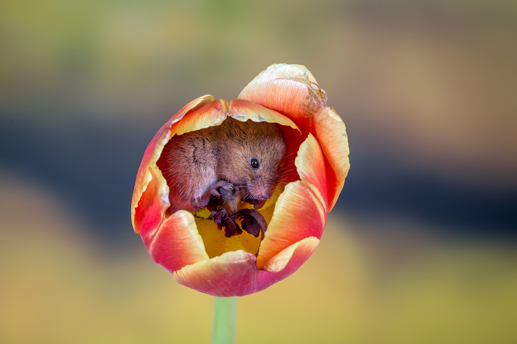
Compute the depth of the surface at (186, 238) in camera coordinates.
16.4 centimeters.

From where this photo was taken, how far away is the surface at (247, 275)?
16.0 centimeters.

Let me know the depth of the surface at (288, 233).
16.6 centimeters.

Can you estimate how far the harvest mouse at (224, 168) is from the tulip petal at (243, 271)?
4.0 centimeters.

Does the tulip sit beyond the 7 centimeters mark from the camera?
Yep.

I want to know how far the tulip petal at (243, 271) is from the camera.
15.8 centimeters.

